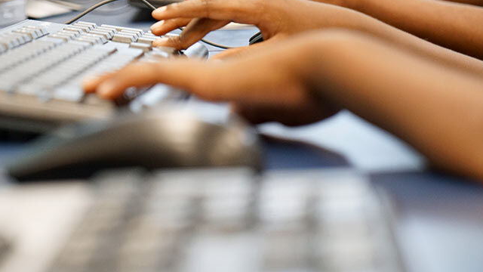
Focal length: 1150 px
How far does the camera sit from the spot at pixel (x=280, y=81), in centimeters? 64.5 centimeters
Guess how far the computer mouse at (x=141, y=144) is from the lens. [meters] 0.592 meters
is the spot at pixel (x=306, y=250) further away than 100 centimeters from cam No
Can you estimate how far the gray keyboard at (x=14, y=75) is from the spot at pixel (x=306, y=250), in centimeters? 25.3 centimeters
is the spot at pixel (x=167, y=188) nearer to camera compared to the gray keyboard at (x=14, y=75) Yes
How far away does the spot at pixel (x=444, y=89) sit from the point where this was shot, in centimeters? 61.0 centimeters
